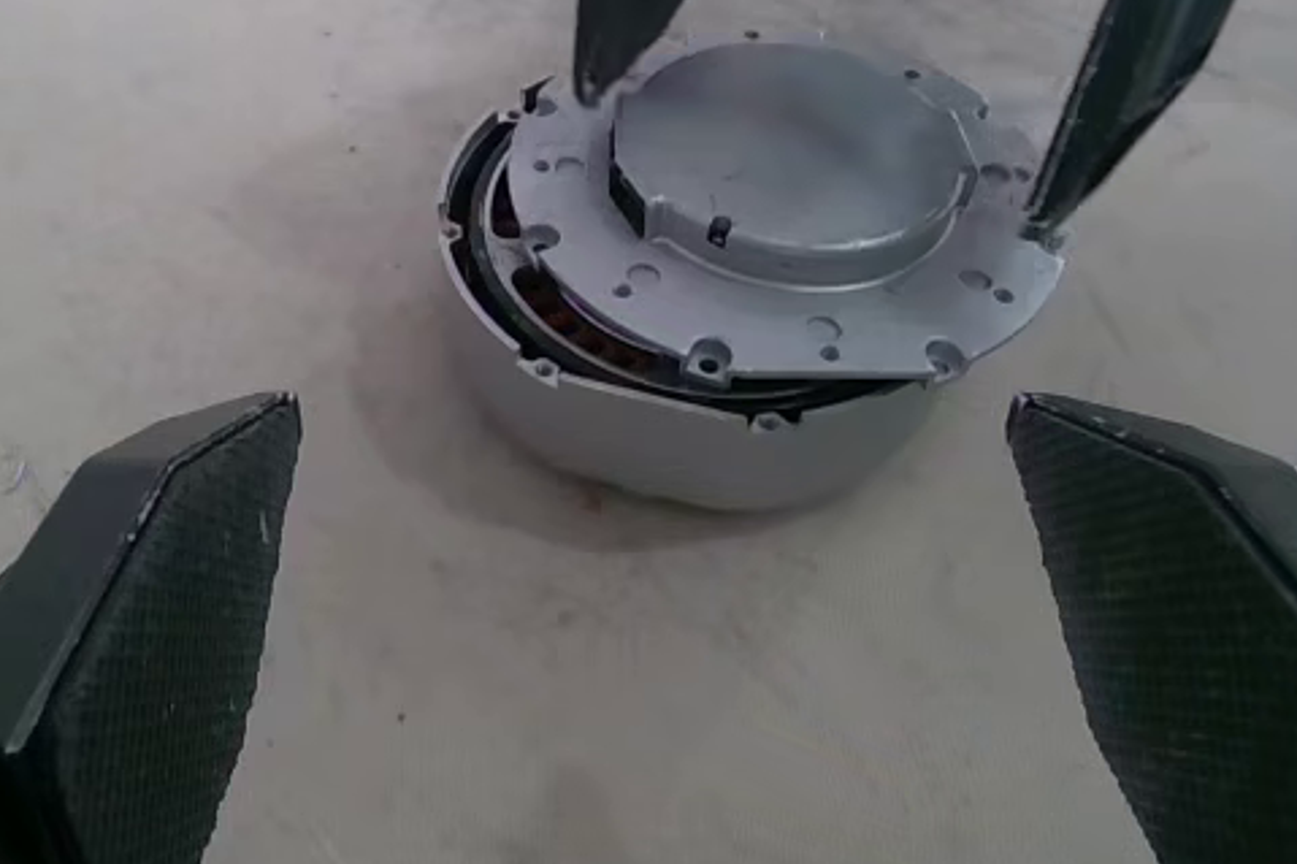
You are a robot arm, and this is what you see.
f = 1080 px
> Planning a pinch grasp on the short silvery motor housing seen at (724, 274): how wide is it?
Looks like 9.0 cm.
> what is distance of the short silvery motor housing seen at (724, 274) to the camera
Roughly 16.2 cm from the viewpoint.
